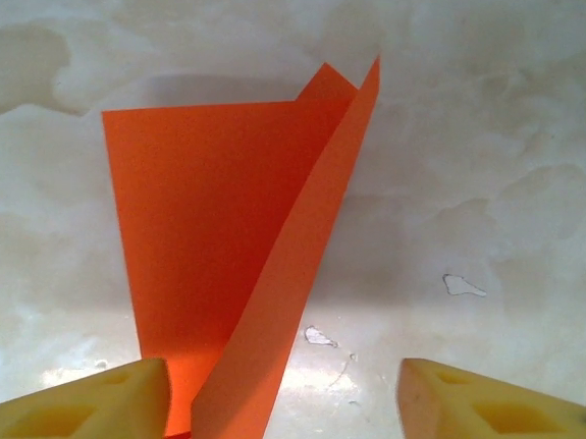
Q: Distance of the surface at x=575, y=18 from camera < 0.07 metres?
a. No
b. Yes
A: a. No
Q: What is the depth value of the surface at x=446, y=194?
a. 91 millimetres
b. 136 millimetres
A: b. 136 millimetres
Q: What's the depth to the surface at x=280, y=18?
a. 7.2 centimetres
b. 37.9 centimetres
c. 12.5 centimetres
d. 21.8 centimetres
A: c. 12.5 centimetres
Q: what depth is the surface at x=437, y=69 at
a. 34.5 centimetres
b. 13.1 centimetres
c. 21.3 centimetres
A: b. 13.1 centimetres
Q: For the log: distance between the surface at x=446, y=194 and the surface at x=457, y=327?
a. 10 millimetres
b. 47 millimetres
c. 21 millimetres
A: b. 47 millimetres
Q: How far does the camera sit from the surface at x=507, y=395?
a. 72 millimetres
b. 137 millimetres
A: a. 72 millimetres
